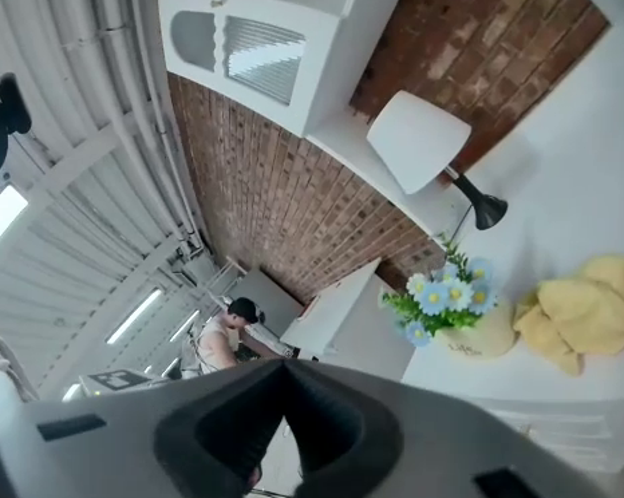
the spot at pixel column 174, row 287 distance from viewpoint: 359cm.
camera depth of the spot at pixel column 315, row 252: 157cm.
distance camera to the spot at pixel column 344, row 240: 127cm.
the spot at pixel column 95, row 272 distance from viewpoint: 166cm.
the spot at pixel column 461, row 269 depth value: 26cm.
distance the spot at pixel column 446, row 237 to the spot at pixel column 461, row 269: 32cm.
the spot at pixel column 446, row 237 camera depth: 53cm.
